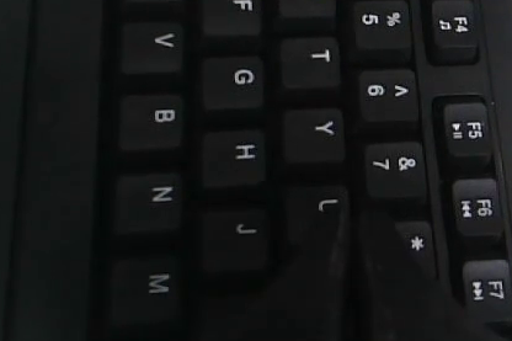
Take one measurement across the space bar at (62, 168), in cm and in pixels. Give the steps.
Actual size ≈ 1.6 cm
Edge pixels: (23, 166), (95, 170)
Apparent size = √((95 - 23)² + (170 - 166)²) = 72 px
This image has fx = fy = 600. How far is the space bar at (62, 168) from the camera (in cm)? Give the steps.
Distance = focal length × actual size / apparent size = 600 × 1.6 / 72 = 13.3 cm
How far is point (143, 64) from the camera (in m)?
0.146
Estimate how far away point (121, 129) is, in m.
0.141
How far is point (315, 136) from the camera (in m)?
0.144
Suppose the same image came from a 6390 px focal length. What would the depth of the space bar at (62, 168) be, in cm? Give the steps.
Distance = focal length × actual size / apparent size = 6390 × 1.6 / 72 = 142.0 cm
